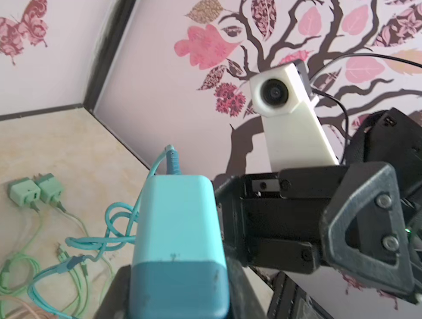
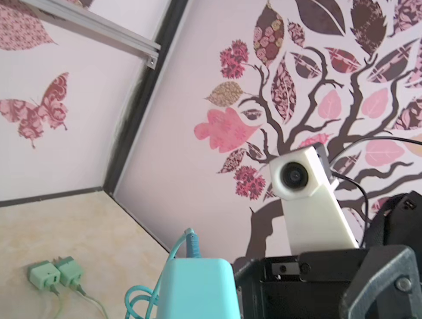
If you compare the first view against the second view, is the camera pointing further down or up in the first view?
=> down
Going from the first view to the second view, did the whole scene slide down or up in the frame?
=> down
